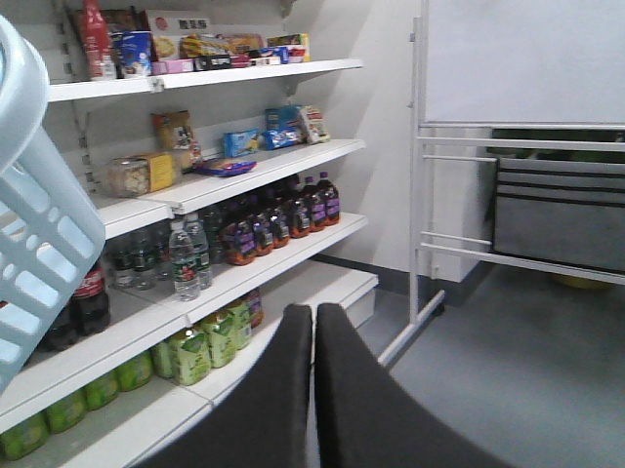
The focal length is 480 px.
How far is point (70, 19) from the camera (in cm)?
127.8
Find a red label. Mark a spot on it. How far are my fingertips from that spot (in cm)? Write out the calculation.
Where the fingertips would meet: pixel (313, 341), depth: about 12.0 cm
Red label: pixel (92, 285), depth: about 113.4 cm
Ahead = object depth - fingertip depth = 113.4 - 12.0 = 101.4 cm
Right of the fingertips: about -51.5 cm
Down from the fingertips: about 11.9 cm
Straight-line distance = sqrt(ahead^2 + right^2 + down^2) = sqrt(101.4^2 + (-51.5)^2 + 11.9^2) = 114.3 cm
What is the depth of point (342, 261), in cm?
225.6
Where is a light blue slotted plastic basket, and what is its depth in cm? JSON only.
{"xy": [51, 223], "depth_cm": 23.1}
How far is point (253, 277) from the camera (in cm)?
140.4
